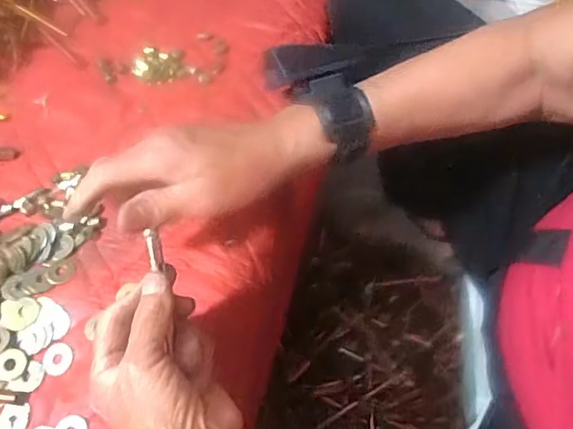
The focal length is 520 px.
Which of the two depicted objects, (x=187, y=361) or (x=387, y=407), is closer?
(x=187, y=361)

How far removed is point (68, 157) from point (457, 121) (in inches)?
13.59

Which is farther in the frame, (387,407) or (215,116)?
(387,407)

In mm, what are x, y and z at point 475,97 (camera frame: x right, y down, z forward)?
(129, -81, 352)

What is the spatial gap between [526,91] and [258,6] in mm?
308

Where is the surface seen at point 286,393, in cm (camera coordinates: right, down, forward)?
(-0.1, 22.0, 68.2)

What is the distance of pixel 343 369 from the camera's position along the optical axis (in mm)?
699

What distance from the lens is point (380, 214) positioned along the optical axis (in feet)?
2.843

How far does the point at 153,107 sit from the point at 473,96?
11.74 inches

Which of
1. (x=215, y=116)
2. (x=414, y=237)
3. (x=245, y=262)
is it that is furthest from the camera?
(x=414, y=237)

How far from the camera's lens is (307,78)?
355 millimetres

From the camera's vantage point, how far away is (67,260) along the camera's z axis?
43.3cm

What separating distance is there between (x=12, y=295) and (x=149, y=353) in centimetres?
18.6

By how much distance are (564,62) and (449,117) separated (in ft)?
0.252

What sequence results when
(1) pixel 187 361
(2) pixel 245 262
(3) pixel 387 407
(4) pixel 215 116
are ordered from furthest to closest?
(3) pixel 387 407 → (4) pixel 215 116 → (2) pixel 245 262 → (1) pixel 187 361

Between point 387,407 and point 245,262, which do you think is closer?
point 245,262

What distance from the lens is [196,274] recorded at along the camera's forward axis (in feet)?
1.375

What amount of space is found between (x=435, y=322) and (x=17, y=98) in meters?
0.606

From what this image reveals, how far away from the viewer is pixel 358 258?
0.870 m

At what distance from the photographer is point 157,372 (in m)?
0.290

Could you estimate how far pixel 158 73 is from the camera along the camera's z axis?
517mm

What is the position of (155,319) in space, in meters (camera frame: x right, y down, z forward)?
(-0.076, 0.059, 0.308)

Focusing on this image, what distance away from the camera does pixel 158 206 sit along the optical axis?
31.5 centimetres
